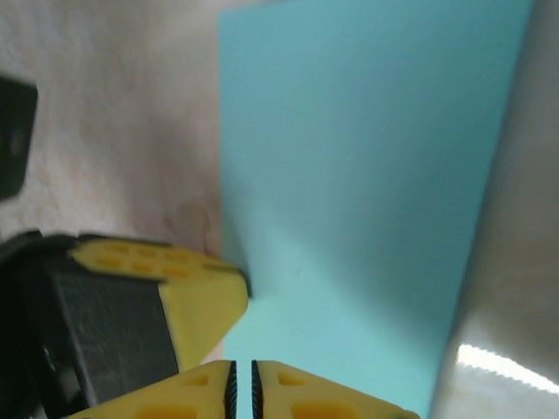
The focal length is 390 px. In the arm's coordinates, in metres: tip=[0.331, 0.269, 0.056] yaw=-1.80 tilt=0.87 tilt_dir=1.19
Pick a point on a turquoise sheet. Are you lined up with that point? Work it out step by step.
Turquoise sheet: at (364, 98)
Spot straight below the gripper: (354, 313)
Offset right in the picture ≈ -0.003 m
Offset up in the picture ≈ 0.064 m
Picture right, in the arm's axes = (cos(yaw), sin(yaw)) = (cos(-1.80), sin(-1.80)) = (-0.227, -0.974)
Picture up, in the arm's axes = (-sin(yaw), cos(yaw)) = (0.974, -0.227)
Move = offset right × picture right + offset up × picture up = -0.003 × (-0.227, -0.974) + 0.064 × (0.974, -0.227) = (0.063, -0.012) m
New position = tip + move = (0.331, 0.269) + (0.063, -0.012) = (0.394, 0.257) m
Distance to move = √(0.063² + (-0.012)²) = 0.064 m
Lined up (within 0.02 m)? 0.064 ≥ 0.02, so no
